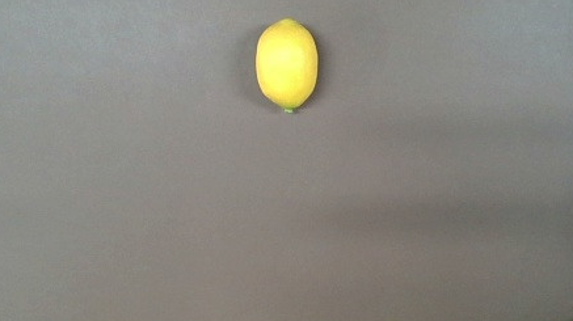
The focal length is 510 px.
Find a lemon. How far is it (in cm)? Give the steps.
Location: (287, 56)
Opposite edges: (287, 18), (287, 112)
Apparent span = 112 - 18 = 94 px
Physical span ≈ 9.1 cm
Distance = focal length * physical span / apparent span = 510 * 9.1 / 94 = 49.4 cm
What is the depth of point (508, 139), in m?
0.566
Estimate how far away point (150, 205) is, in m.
0.586
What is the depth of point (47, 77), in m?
0.551
